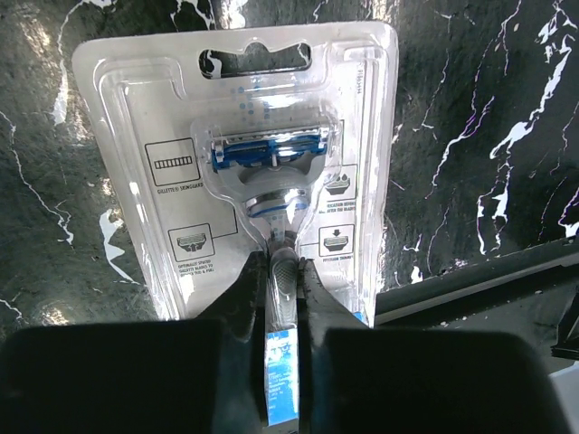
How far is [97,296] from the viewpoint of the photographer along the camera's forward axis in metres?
0.144

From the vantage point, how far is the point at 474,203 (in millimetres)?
176

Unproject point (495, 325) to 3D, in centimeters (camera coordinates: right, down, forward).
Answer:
(14.2, 7.3, 24.2)

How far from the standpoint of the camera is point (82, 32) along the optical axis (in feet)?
0.319

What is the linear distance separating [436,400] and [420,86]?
5.07 inches

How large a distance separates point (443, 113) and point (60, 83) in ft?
0.447

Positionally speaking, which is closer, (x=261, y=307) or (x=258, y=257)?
(x=261, y=307)

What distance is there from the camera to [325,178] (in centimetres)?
14.2

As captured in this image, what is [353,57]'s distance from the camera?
0.120 metres

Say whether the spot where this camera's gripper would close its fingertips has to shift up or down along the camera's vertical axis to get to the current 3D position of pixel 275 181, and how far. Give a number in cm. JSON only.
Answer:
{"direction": "up", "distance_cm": 3.3}

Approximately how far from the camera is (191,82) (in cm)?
11.0

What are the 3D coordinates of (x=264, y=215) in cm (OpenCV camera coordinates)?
(-1.0, -0.2, 13.0)

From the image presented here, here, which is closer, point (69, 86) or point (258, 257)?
point (69, 86)

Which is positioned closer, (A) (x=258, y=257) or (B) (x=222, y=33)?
(B) (x=222, y=33)

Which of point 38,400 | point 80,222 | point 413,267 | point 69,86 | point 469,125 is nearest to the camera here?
point 38,400

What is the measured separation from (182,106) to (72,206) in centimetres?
5.3

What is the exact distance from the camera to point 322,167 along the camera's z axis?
0.128m

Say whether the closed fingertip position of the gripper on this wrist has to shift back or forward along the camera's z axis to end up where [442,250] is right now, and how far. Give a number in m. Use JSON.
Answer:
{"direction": "forward", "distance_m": 0.039}

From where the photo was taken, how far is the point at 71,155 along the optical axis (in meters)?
0.113

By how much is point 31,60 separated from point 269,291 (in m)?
0.107

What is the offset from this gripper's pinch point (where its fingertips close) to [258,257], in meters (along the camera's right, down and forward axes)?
(-0.011, -0.004, -0.007)

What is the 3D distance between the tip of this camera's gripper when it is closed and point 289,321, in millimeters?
24

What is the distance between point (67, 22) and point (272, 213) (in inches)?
3.25

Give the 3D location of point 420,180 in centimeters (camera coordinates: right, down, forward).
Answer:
(5.8, -1.8, 15.8)

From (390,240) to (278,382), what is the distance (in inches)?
3.46

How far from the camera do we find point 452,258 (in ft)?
0.635

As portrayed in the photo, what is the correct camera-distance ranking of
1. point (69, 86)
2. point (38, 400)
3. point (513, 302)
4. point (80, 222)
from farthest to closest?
point (513, 302) → point (80, 222) → point (69, 86) → point (38, 400)
